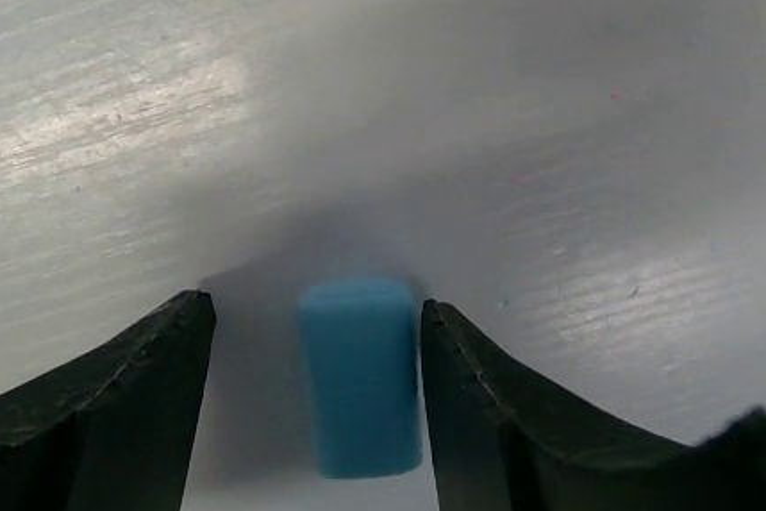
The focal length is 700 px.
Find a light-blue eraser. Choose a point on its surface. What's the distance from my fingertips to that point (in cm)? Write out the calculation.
Where the fingertips would meet: at (310, 313), depth ~ 14.9 cm
Light-blue eraser: at (358, 322), depth ~ 14.4 cm
Forward = object depth - fingertip depth = 14.4 - 14.9 = -0.5 cm
Right of the fingertips ~ 1.0 cm
Down from the fingertips ~ 0.1 cm
Straight-line distance = sqrt(forward**2 + right**2 + down**2) = sqrt((-0.5)**2 + 1.0**2 + 0.1**2) = 1.1 cm
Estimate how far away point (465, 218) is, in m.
0.151
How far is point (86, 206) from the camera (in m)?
0.148
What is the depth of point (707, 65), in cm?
14.7
